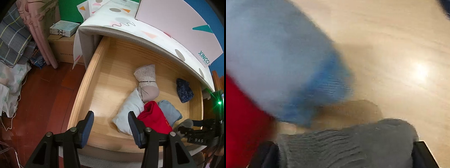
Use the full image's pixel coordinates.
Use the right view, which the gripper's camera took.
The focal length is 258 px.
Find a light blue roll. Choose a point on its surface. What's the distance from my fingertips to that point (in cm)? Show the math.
Where the fingertips would meet: pixel (345, 150), depth: about 12.9 cm
Light blue roll: pixel (265, 47), depth: about 11.5 cm
Forward = object depth - fingertip depth = 11.5 - 12.9 = -1.4 cm
Right of the fingertips: about -3.8 cm
Down from the fingertips: about -5.1 cm
Straight-line distance = sqrt(forward^2 + right^2 + down^2) = sqrt((-1.4)^2 + (-3.8)^2 + (-5.1)^2) = 6.5 cm
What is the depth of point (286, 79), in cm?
11.7
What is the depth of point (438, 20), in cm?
16.2
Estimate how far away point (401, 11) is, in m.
0.16
